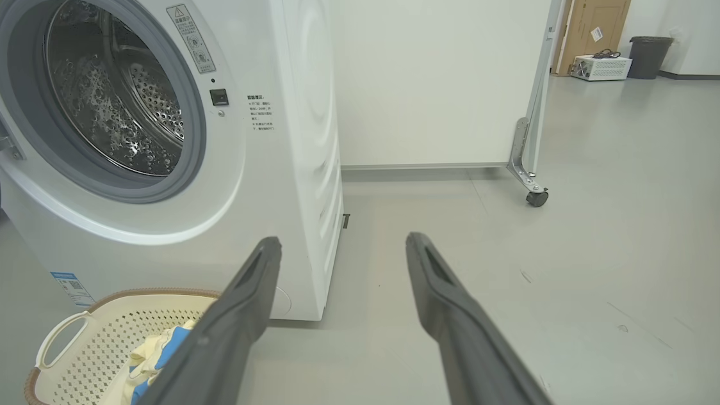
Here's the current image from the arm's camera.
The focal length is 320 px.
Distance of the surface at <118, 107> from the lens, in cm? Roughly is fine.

68 cm.

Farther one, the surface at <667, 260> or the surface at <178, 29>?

The surface at <667, 260>.

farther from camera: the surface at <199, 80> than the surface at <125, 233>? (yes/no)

No.

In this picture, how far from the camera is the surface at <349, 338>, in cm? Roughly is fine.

64 cm.

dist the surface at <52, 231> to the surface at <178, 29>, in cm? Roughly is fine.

48 cm.

